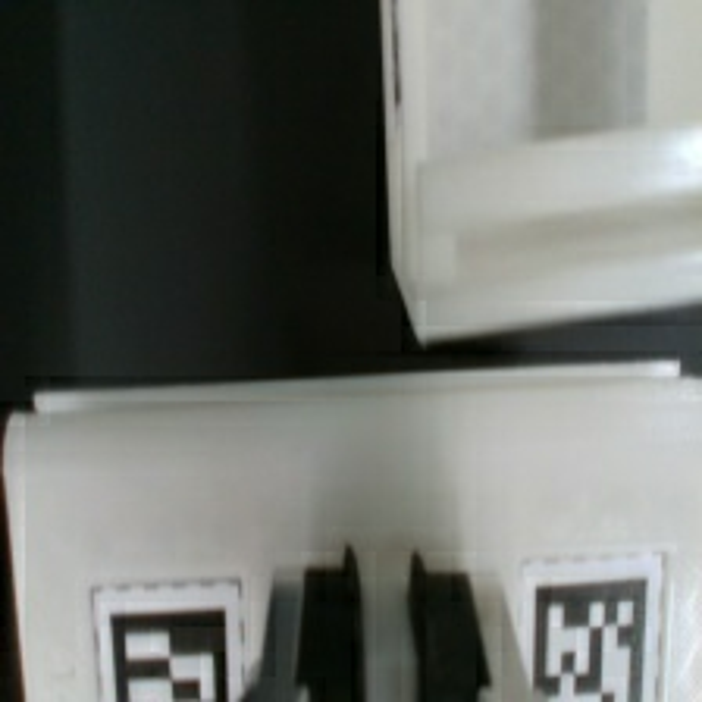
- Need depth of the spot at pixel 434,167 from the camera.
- roughly 7 cm
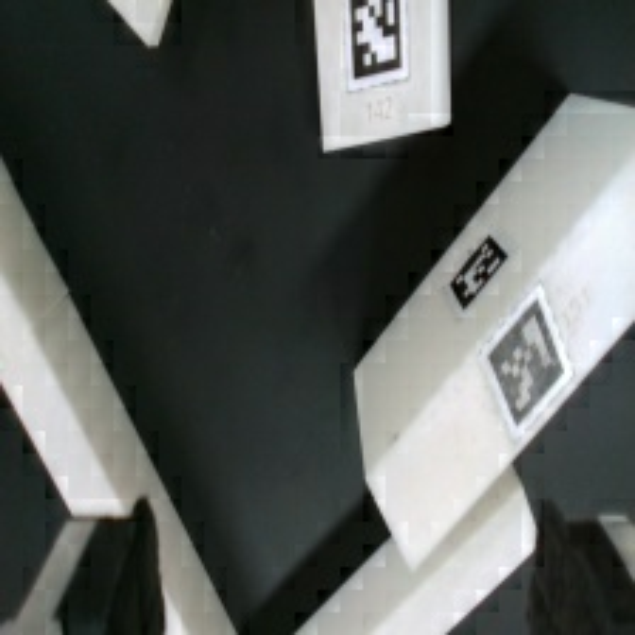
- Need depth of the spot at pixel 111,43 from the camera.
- roughly 20 cm
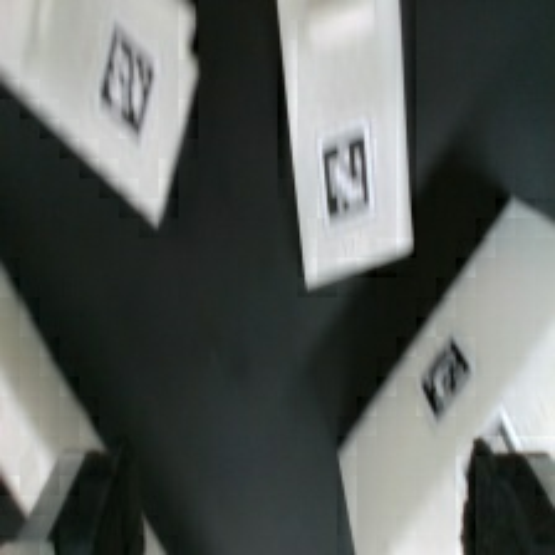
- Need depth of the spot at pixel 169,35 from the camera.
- roughly 18 cm
